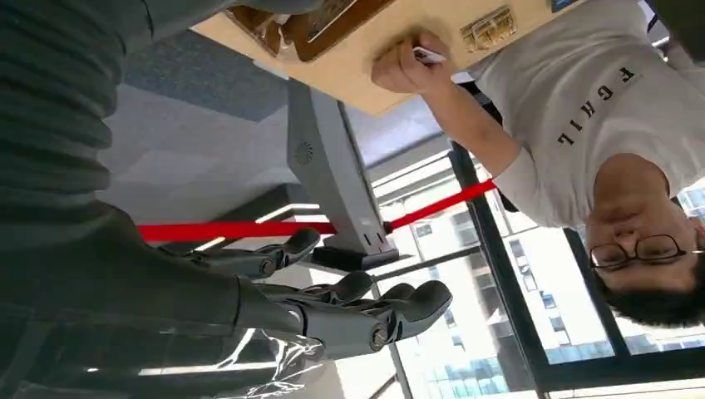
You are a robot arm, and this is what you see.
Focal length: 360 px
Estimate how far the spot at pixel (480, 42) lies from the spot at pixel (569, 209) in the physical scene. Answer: ~0.40 meters
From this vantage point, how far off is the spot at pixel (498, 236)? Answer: The depth is 3.23 meters.
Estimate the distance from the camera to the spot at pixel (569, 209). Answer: That's 0.74 meters.
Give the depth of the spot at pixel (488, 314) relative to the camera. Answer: 3.48 meters, roughly.
